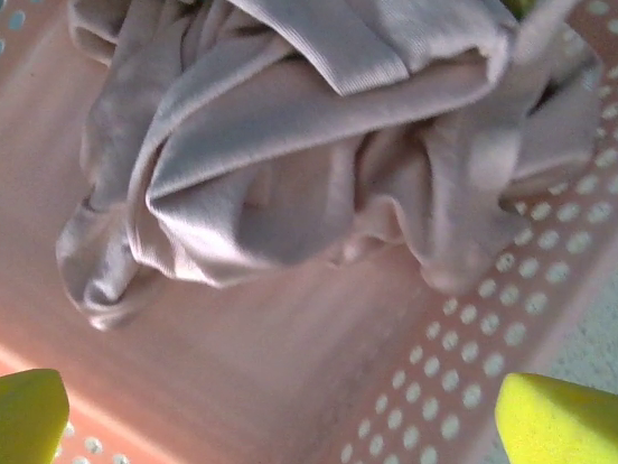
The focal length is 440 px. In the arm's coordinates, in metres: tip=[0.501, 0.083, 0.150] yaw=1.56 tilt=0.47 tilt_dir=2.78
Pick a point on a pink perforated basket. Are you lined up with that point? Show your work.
Pink perforated basket: pixel (476, 369)
Where the gripper would land: (237, 290)
Offset right in the picture: about 0.091 m
Offset up in the picture: about -0.023 m
Picture right, in the arm's axes = (cos(yaw), sin(yaw)) = (cos(1.56), sin(1.56)) = (0.011, 1.000)
Picture up, in the arm's axes = (-sin(yaw), cos(yaw)) = (-1.000, 0.011)
Move = offset right * picture right + offset up * picture up = 0.091 * (0.011, 1.000) + (-0.023) * (-1.000, 0.011) = (0.024, 0.091) m
Goal = tip + move = (0.501, 0.083) + (0.024, 0.091) = (0.525, 0.174) m
Distance to move = sqrt(0.024^2 + 0.091^2) = 0.094 m
Lined up (within 0.02 m)? 0.094 >= 0.02, so no
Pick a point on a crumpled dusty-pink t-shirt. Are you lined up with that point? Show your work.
Crumpled dusty-pink t-shirt: pixel (297, 132)
Where the gripper would land: (237, 290)
Offset right in the picture: about 0.012 m
Offset up in the picture: about 0.064 m
Picture right, in the arm's axes = (cos(yaw), sin(yaw)) = (cos(1.56), sin(1.56)) = (0.011, 1.000)
Picture up, in the arm's axes = (-sin(yaw), cos(yaw)) = (-1.000, 0.011)
Move = offset right * picture right + offset up * picture up = 0.012 * (0.011, 1.000) + 0.064 * (-1.000, 0.011) = (-0.064, 0.013) m
Goal = tip + move = (0.501, 0.083) + (-0.064, 0.013) = (0.437, 0.096) m
Distance to move = sqrt((-0.064)^2 + 0.013^2) = 0.065 m
Lined up (within 0.02 m)? 0.065 >= 0.02, so no
